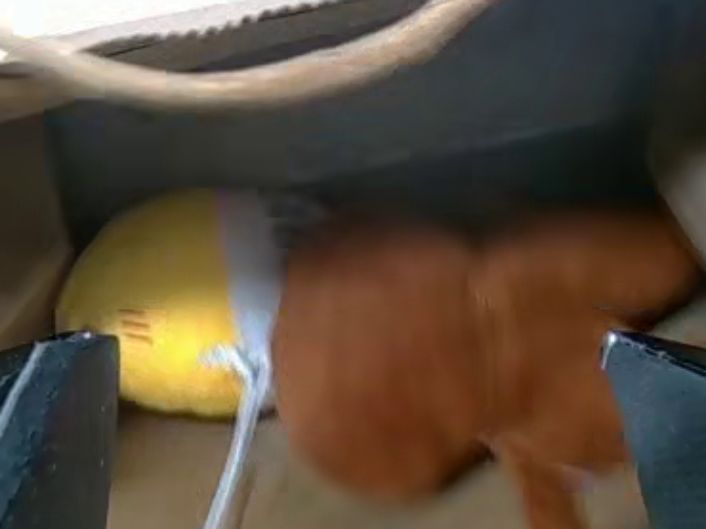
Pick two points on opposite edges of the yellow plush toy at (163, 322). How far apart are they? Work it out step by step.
Actual span ≈ 6.3 cm
Opposite edges: (139, 404), (202, 192)
Span in the image = sqrt((202 - 139)^2 + (404 - 192)^2) = 221 px
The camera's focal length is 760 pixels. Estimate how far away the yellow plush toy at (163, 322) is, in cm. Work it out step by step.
Depth = focal length * actual span / span in the image = 760 * 6.3 / 221 = 21.7 cm
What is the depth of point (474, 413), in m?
0.166
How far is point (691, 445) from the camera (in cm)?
8.2
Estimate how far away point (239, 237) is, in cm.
20.5
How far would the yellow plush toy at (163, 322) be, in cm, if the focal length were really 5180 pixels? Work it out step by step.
Depth = focal length * actual span / span in the image = 5180 * 6.3 / 221 = 147.7 cm
